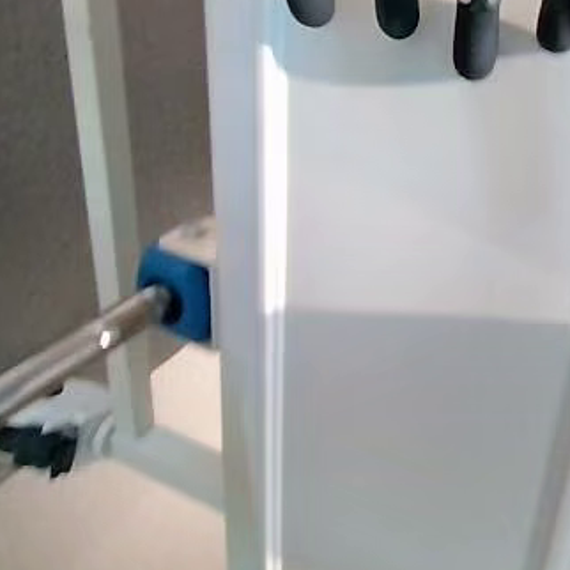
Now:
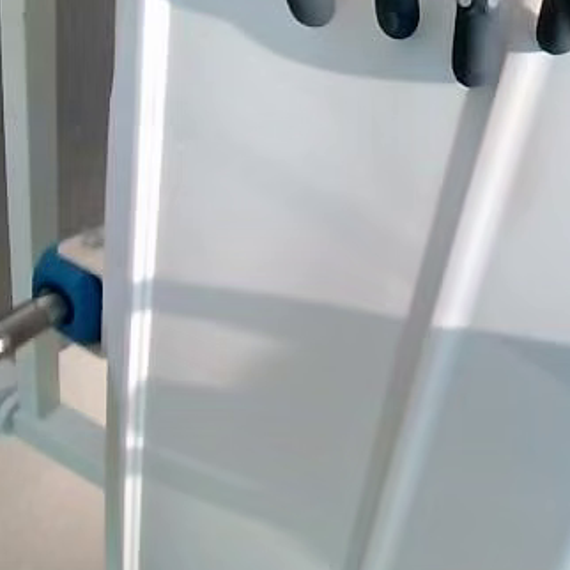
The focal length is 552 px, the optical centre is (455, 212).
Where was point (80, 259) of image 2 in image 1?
[183, 251]
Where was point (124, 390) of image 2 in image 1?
[254, 365]
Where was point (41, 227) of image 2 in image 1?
[124, 241]
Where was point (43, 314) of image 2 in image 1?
[150, 306]
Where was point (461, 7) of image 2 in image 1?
on the gripper
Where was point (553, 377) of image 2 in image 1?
out of view
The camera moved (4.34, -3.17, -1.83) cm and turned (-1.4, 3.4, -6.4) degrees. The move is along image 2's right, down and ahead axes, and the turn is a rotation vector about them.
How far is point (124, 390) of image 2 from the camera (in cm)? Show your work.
Match in image 1: (254, 365)
Lens distortion: small
Corrected for the turn = (254, 365) rotated by (1.4, -3.4, 6.4) degrees = (202, 329)
Disparity in x = 202 - 124 = 78 px
Pixels from centre = 202 - 455 = -253 px
Depth = (focal length * move right - pixels from centre * move ahead) / disparity = (552 * 4.34 - (-253) * (-1.83)) / 78 = (2395.68 - 462.99) / 78 = 1932.69 / 78 = 24.8 cm
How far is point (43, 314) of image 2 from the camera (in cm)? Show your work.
Match in image 1: (150, 306)
Lens distortion: small
Corrected for the turn = (150, 306) rotated by (1.4, -3.4, 6.4) degrees = (99, 258)
Disparity in x = 99 - 43 = 56 px
Pixels from centre = 99 - 455 = -356 px
Depth = (focal length * move right - pixels from centre * move ahead) / disparity = (552 * 4.34 - (-356) * (-1.83)) / 56 = (2395.68 - 651.48) / 56 = 1744.2 / 56 = 31.1 cm
